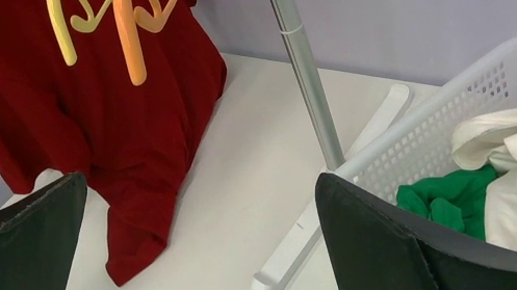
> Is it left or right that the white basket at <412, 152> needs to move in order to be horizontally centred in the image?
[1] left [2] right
1
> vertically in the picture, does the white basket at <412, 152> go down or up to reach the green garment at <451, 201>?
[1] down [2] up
1
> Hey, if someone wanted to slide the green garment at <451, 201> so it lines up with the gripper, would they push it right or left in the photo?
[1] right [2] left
2
